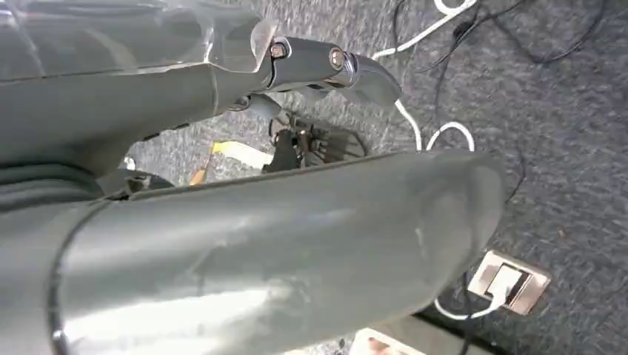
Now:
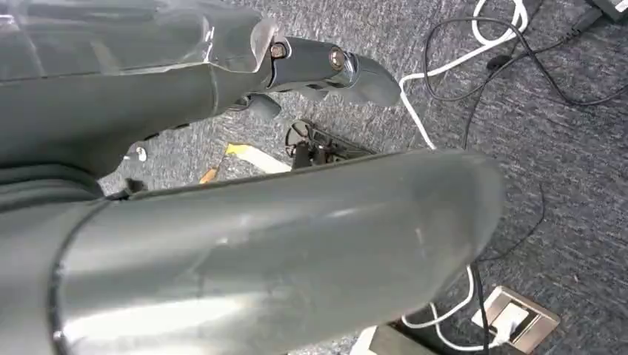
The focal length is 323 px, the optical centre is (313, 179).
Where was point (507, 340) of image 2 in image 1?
[503, 304]
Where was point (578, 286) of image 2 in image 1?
[565, 240]
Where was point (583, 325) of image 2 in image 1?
[573, 278]
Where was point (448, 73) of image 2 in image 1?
[417, 46]
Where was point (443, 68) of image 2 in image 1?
[411, 41]
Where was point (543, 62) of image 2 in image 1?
[504, 24]
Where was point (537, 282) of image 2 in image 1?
[525, 241]
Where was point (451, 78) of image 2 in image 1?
[420, 51]
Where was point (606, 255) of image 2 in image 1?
[586, 206]
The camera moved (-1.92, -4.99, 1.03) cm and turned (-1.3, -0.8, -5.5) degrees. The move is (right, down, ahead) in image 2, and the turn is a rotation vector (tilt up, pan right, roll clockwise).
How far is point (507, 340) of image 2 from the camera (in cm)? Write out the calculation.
In image 1: (503, 304)
Lens distortion: small
Corrected for the turn = (503, 304) rotated by (1.3, 0.8, 5.5) degrees = (495, 314)
Disparity in y = 314 - 340 = -26 px
Pixels from centre = 314 - 179 = 135 px
Depth = (focal length * move down - pixels from centre * move ahead) / disparity = (323 * (-4.99) - 135 * 1.03) / (-26) = (-1611.77 - 139.05) / (-26) = -1750.82 / (-26) = 67.3 cm
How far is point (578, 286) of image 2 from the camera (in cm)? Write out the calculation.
In image 1: (565, 240)
Lens distortion: small
Corrected for the turn = (565, 240) rotated by (1.3, 0.8, 5.5) degrees = (564, 257)
Disparity in y = 257 - 286 = -29 px
Pixels from centre = 257 - 179 = 78 px
Depth = (focal length * move down - pixels from centre * move ahead) / disparity = (323 * (-4.99) - 78 * 1.03) / (-29) = (-1611.77 - 80.34) / (-29) = -1692.11 / (-29) = 58.3 cm
